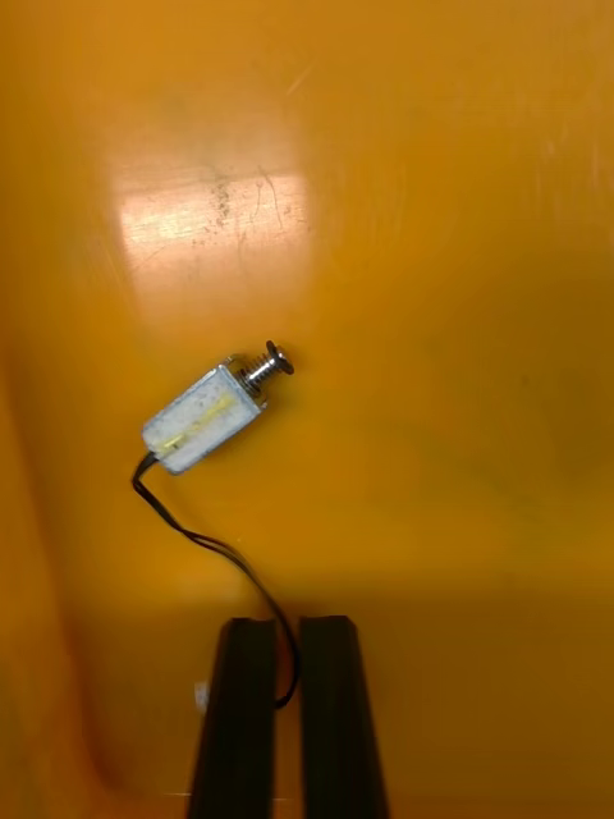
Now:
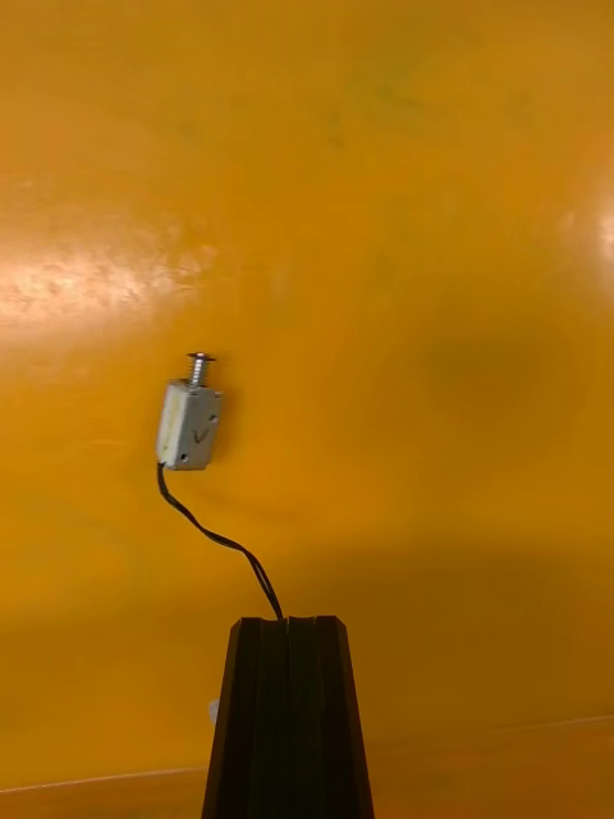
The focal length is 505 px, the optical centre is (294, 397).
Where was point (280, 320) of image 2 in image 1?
out of view
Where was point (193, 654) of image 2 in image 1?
[576, 657]
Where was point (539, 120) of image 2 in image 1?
out of view
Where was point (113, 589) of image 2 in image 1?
[473, 558]
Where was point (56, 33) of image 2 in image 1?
out of view
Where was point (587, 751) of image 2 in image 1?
out of view
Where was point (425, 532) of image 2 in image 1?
out of view
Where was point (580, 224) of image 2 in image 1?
out of view
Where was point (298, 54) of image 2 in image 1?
out of view
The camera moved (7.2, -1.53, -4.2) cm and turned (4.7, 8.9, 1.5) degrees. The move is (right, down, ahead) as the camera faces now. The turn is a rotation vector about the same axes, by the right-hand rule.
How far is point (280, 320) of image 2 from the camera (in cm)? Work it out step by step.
Same point in image 1: out of view, so can't triangulate
Estimated depth ≈ 13.3 cm
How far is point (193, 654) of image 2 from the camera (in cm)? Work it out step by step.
Same point in image 1: (576, 657)
Lens distortion: small
Corrected for the turn = (576, 657) rotated by (-4.7, -8.9, -1.5) degrees = (497, 684)
Parallax in x = 497 - 193 = 304 px
Pixels from centre = 497 - 294 = 203 px
Depth = (focal length · move right - pixels from centre · move ahead) / parallax = (505 · 7.2 - 203 · (-4.2)) / 304 = (3636 - (-852.6)) / 304 = 4488.6 / 304 = 14.8 cm
